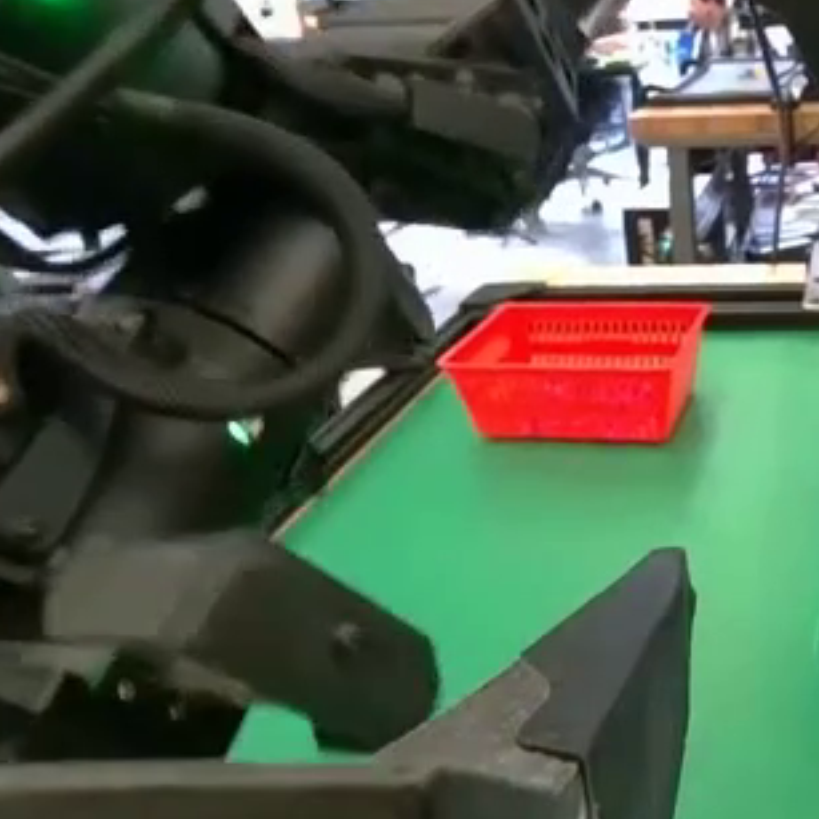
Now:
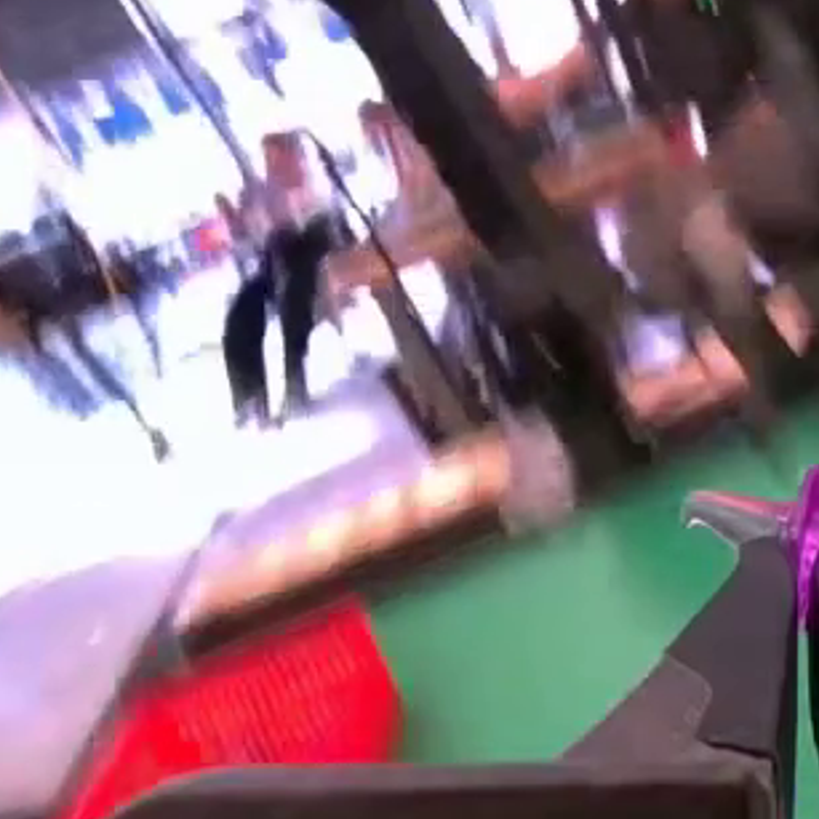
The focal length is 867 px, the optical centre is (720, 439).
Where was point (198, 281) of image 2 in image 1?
hidden
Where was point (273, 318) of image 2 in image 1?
hidden
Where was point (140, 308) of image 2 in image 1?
hidden
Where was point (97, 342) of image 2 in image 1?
hidden
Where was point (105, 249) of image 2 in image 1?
hidden
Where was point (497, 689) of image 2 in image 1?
[771, 416]
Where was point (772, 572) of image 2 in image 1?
on the gripper
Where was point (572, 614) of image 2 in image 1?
out of view
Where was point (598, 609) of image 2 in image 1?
out of view
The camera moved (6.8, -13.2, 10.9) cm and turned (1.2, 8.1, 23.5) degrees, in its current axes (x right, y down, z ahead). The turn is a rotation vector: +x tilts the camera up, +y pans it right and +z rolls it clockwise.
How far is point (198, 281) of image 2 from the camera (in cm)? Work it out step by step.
In image 1: hidden, so can't triangulate
Estimated depth ~ 327.5 cm
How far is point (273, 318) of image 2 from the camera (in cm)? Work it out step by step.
In image 1: hidden, so can't triangulate
Estimated depth ~ 320.2 cm
